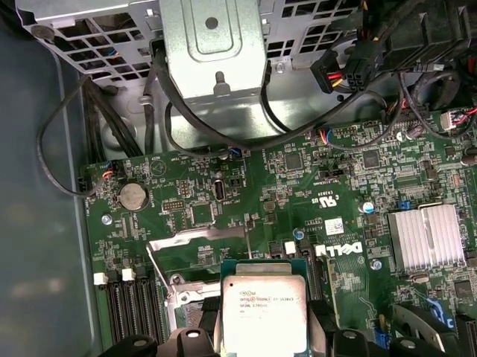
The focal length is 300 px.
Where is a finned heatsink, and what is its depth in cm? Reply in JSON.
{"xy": [425, 233], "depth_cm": 20.9}
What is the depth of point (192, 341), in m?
0.103
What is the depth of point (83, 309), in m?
0.207
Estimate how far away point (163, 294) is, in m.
0.219
